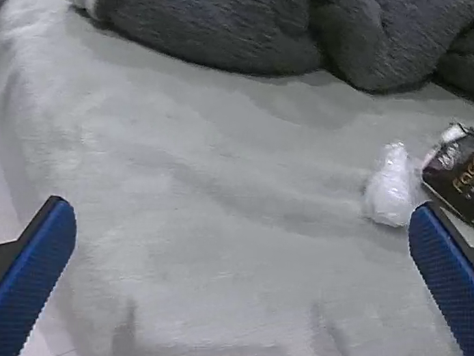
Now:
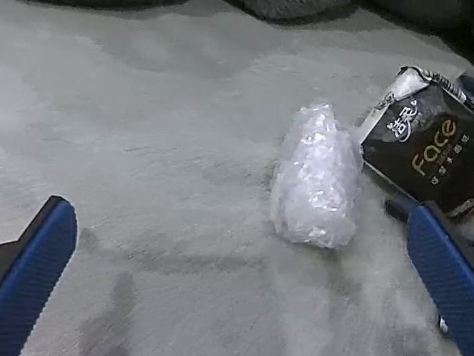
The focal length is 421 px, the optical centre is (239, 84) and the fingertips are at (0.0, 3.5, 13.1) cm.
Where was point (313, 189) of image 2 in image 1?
[391, 186]
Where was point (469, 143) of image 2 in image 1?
out of view
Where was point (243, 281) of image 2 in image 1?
[338, 250]
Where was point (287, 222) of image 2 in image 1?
[374, 205]
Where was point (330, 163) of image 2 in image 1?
[402, 174]
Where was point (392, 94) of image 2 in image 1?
[442, 139]
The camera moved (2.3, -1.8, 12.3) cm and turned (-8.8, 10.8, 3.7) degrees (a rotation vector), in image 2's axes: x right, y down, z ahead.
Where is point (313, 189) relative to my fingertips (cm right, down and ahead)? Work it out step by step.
Match in image 1: (391, 186)
Lens distortion: too large to triangulate
Estimated depth ≈ 15.5 cm
Right of the camera ≈ 2.8 cm
Down from the camera ≈ 4.0 cm
From the fingertips = (right, down, depth) - fingertips = (2.8, 4.0, 15.5) - (0.0, 3.5, 13.1) = (2.8, 0.5, 2.4) cm
Would closing now pinch that exact spot? no
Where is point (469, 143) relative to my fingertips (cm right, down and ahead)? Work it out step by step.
Match in image 1: out of view, so can't triangulate
Estimated depth ≈ 18.8 cm
Right of the camera ≈ 11.6 cm
Down from the camera ≈ 3.0 cm
From the fingertips = (right, down, depth) - fingertips = (11.6, 3.0, 18.8) - (0.0, 3.5, 13.1) = (11.6, -0.5, 5.7) cm
Would closing now pinch that exact spot? no
